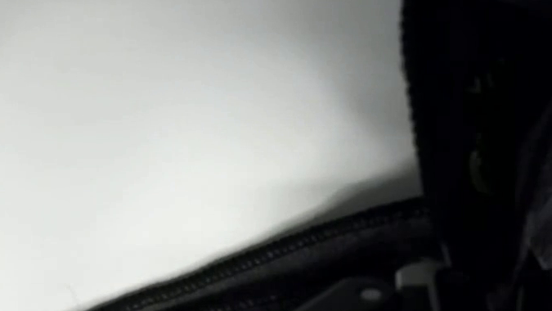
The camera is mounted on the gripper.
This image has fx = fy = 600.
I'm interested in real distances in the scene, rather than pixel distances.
spatial distance pixel (136, 188) to pixel (338, 215): 6.6 centimeters
estimated depth of pixel (535, 242): 14.2 centimeters
Euclidean pixel (335, 217)–pixel (284, 157): 2.6 centimeters
pixel (84, 310) depth from viewpoint: 21.1 centimeters
